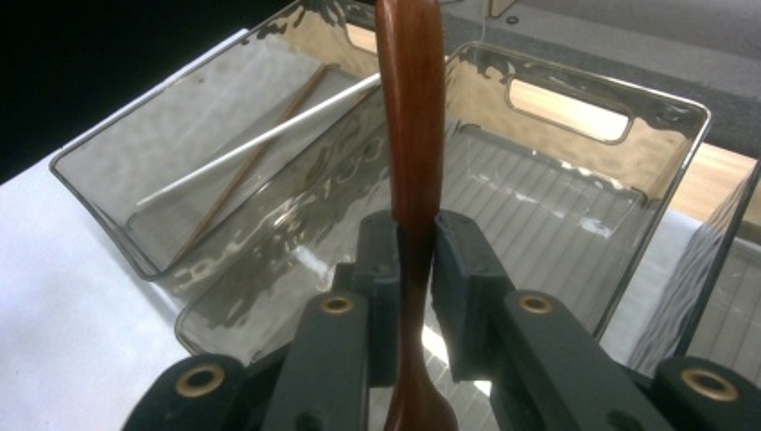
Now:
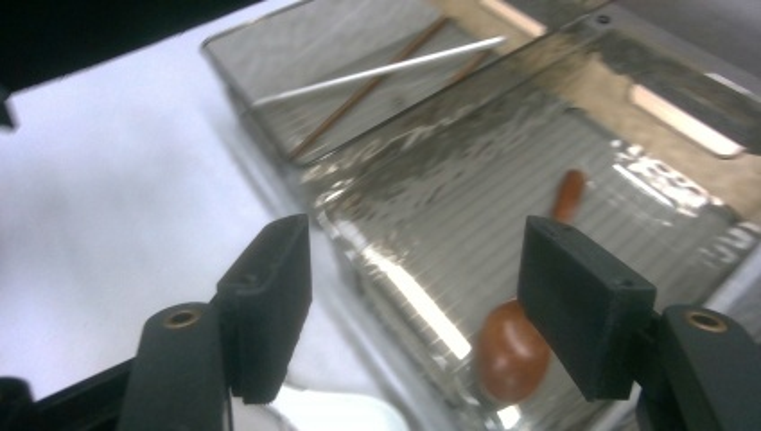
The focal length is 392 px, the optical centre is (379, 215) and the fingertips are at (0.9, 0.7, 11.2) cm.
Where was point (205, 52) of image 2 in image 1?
[56, 174]
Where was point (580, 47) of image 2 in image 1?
[448, 61]
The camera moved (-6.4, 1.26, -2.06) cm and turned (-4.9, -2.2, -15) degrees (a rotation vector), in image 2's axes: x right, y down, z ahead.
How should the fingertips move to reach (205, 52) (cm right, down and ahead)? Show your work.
In image 1: (56, 174)
Lens distortion: small
Corrected for the turn = (56, 174) rotated by (4.9, 2.2, 15) degrees = (99, 62)
Parallax in x = 99 − 205 = -106 px
Pixels from centre = 99 − 379 = -280 px
Depth = (focal length × move right − pixels from centre × move ahead) / parallax = (392 × (-6.4) − (-280) × (-2.06)) / (-106) = (-2508.8 − 576.8) / (-106) = -3085.6 / (-106) = 29.1 cm
Right of the camera ≈ -13.1 cm
Down from the camera ≈ -12.3 cm
Offset = (right, down, depth) − fingertips = (-13.1, -12.3, 29.1) − (0.9, 0.7, 11.2) = (-14.0, -13.0, 17.9) cm
Between the fingers? no
